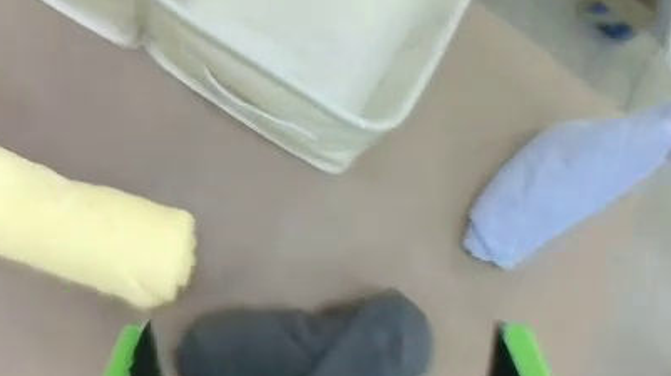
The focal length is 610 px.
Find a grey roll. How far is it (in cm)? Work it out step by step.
Pixel: (303, 346)
Endpoints: (174, 364), (432, 335)
Apparent size = sqrt((432 - 174)^2 + (364 - 335)^2) = 260 px
True size: about 20.9 cm
Depth = focal length * true size / apparent size = 610 * 20.9 / 260 = 49.0 cm
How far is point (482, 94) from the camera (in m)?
0.617
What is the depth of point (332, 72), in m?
0.573
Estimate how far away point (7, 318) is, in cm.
47.0
